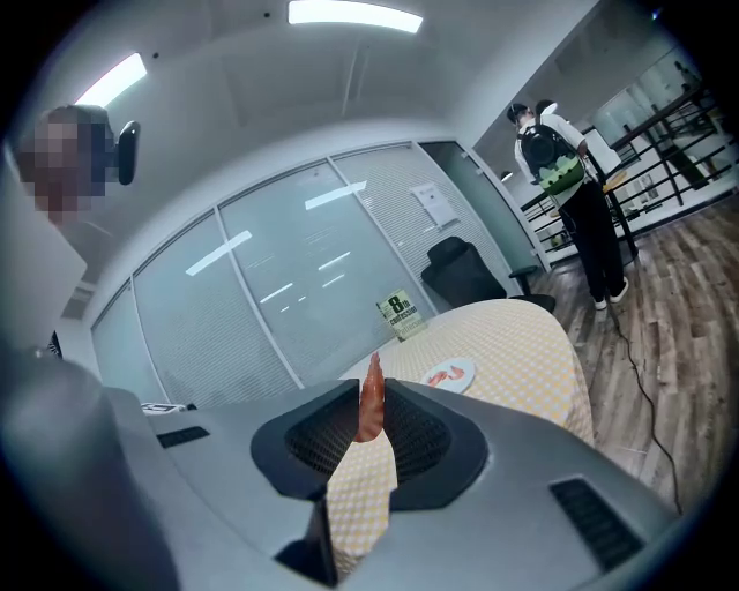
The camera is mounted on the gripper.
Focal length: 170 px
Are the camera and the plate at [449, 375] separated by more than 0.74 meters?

No.

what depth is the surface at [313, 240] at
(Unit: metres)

Roughly 1.22 meters.

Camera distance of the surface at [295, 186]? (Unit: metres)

Somewhere near 1.27 meters.

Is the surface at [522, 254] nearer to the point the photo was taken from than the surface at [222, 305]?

No.

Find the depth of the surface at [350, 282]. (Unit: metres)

Estimated at 1.22 meters.

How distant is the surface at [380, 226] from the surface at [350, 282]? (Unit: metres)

It's about 0.52 meters.

